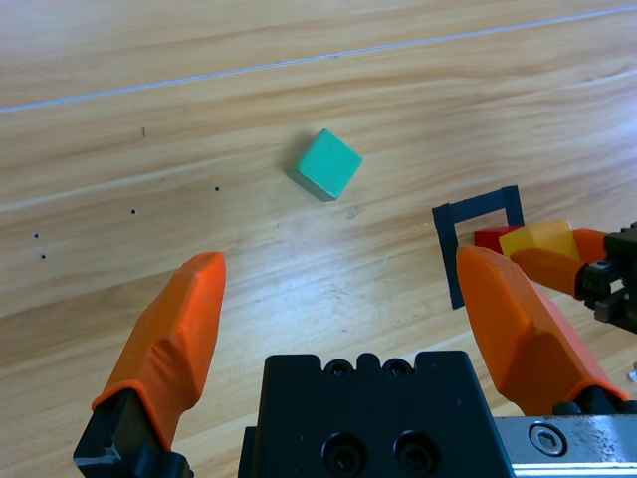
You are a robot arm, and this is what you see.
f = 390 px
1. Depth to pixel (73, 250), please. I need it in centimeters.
29.4cm.
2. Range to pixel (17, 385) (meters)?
0.288m.
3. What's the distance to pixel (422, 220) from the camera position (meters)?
0.372m.
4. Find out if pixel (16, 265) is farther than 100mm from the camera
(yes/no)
Yes.
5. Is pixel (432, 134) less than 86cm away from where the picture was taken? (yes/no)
Yes.
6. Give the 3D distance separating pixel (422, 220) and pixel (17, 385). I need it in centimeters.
35.7cm.
